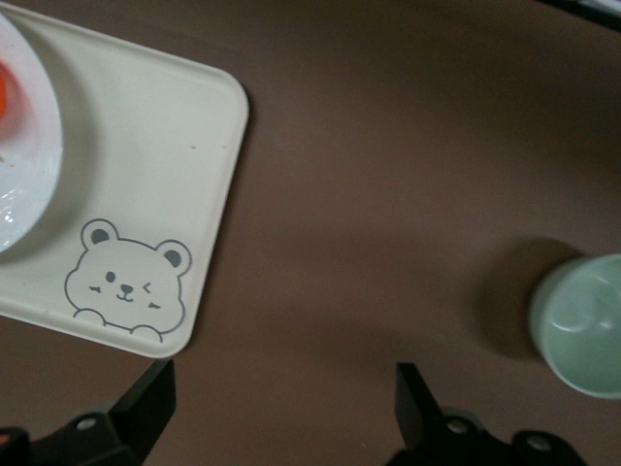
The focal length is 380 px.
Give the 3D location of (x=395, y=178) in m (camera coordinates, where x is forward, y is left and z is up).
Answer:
(0.338, -0.074, 0.051)

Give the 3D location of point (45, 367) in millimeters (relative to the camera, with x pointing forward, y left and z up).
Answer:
(367, 265, -131)

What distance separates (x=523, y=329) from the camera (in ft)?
1.167

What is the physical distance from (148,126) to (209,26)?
0.101 m

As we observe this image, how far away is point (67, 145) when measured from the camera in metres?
0.336

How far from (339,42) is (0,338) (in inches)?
16.71

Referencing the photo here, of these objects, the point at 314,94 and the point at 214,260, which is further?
the point at 214,260

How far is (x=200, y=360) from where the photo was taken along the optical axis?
36.5cm

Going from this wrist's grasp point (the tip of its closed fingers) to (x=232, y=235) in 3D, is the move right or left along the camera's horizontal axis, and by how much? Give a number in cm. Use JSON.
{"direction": "left", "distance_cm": 6.4}

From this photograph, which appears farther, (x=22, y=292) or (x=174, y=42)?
(x=22, y=292)

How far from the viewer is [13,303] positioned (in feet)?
1.167

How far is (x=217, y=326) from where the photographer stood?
36.0cm

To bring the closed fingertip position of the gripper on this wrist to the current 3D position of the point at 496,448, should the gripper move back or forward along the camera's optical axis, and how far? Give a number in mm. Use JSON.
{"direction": "back", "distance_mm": 62}

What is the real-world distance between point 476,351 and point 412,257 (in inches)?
4.46

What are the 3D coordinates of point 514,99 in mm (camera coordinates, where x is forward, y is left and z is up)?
(327, -177, 119)

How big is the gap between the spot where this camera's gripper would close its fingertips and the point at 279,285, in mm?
191

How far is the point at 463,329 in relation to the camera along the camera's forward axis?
0.357 meters

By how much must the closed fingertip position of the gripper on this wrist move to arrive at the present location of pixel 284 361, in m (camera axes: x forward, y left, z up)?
(0.200, 0.017, -0.064)

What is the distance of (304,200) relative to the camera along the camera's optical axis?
0.342 m

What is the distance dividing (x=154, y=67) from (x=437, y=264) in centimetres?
30.8

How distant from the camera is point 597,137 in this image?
1.084ft

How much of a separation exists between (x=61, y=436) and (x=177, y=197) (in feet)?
0.858

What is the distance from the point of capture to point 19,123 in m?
0.327

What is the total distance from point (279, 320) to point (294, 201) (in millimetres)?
114

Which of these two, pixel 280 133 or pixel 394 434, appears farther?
pixel 394 434
